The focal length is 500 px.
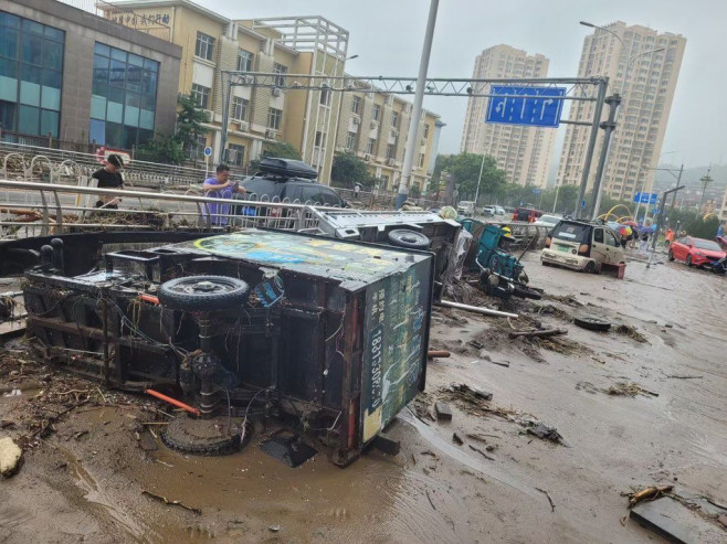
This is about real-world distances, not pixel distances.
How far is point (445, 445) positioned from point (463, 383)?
1.54 metres

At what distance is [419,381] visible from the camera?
14.7 ft

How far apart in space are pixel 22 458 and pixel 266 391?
5.05 feet

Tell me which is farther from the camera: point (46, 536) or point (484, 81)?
point (484, 81)

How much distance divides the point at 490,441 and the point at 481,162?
6365cm

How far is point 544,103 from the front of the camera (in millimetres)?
18719

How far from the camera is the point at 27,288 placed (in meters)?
4.12

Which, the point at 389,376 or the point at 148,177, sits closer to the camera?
the point at 389,376

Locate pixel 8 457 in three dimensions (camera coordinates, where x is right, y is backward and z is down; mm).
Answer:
(-2133, -3031, 1114)

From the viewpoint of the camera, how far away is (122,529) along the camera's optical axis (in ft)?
8.94

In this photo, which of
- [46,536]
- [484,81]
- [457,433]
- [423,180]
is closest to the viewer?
[46,536]

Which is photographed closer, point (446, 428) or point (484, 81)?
point (446, 428)

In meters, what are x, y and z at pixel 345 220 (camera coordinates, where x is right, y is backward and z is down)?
(-0.27, -7.56, -0.78)

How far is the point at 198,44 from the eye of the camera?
115 feet

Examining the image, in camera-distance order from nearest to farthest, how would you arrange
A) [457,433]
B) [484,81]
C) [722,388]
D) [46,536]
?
[46,536] < [457,433] < [722,388] < [484,81]

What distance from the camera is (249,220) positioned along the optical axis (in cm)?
885

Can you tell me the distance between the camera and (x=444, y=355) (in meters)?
6.32

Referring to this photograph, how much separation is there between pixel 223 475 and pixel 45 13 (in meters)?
29.8

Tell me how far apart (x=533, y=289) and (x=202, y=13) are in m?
32.2

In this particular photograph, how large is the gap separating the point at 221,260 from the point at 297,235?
131 cm

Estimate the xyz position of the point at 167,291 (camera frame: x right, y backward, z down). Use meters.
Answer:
(-1.30, -3.34, 0.13)

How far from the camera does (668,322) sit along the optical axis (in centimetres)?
1170

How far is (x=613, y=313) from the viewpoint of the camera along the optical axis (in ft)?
37.7
